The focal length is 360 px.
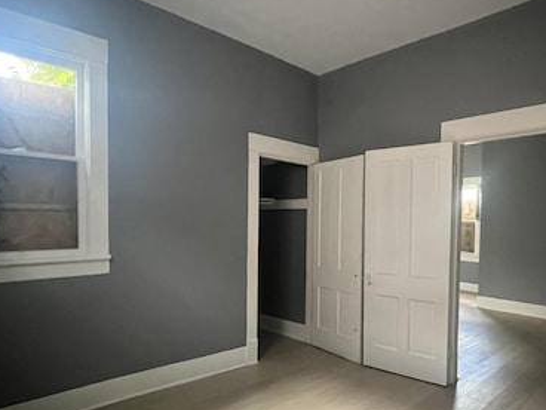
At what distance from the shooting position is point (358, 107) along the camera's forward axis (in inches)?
147

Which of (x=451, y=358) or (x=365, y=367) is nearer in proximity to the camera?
(x=451, y=358)

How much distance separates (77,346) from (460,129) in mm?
3334

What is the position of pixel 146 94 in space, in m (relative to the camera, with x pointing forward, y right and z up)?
(3.10, -0.92, 0.83)

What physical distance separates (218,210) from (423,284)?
194 centimetres

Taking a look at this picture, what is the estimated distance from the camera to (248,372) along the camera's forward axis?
10.6ft

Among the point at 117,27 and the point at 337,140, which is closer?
the point at 117,27

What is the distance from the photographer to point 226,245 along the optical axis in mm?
3393

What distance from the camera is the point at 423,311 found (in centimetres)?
286

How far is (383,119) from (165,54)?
1.98 metres

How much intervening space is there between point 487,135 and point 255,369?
9.49ft

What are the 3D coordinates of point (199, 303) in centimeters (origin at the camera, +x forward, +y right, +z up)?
(321, -59, -88)

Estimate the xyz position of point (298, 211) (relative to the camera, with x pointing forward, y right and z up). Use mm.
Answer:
(4301, 367, -104)

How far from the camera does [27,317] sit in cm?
255

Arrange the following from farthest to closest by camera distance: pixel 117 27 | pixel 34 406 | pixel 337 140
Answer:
pixel 337 140 → pixel 117 27 → pixel 34 406

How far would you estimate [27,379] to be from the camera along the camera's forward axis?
2.52m

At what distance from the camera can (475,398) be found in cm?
244

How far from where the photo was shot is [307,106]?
13.4ft

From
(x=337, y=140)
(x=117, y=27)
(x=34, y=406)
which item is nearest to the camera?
(x=34, y=406)

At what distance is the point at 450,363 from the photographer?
8.86 ft

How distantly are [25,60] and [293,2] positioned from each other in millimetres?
1844

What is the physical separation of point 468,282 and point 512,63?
5.04 metres
